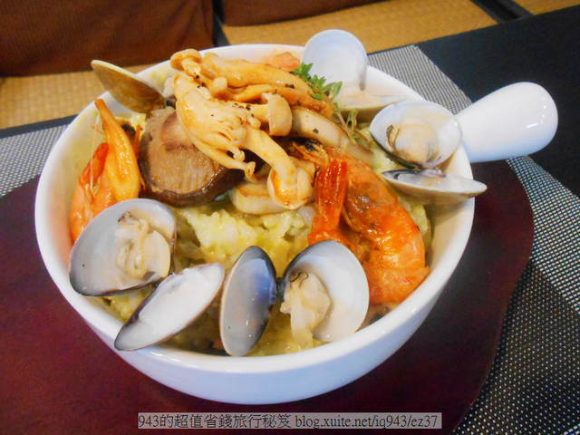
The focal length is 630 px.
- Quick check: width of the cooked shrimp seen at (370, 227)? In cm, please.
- 3.8 cm
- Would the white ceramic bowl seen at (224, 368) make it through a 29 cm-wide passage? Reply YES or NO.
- YES
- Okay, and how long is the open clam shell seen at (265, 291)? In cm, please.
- 5.2 cm
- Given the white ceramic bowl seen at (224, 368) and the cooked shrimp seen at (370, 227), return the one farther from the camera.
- The cooked shrimp
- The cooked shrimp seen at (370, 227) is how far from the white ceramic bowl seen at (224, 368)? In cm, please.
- 8.6 cm
